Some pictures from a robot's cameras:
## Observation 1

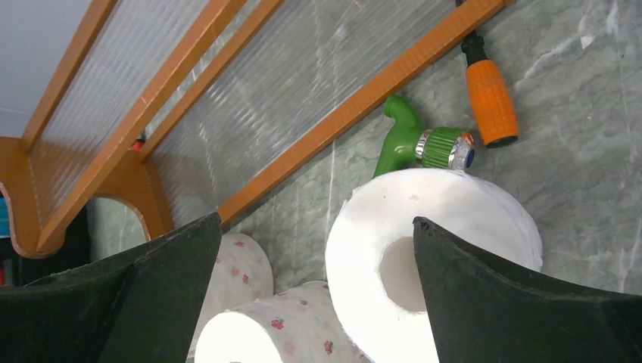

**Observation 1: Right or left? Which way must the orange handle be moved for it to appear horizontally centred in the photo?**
left

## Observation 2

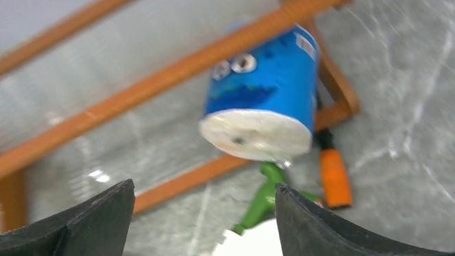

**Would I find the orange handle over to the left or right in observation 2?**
right

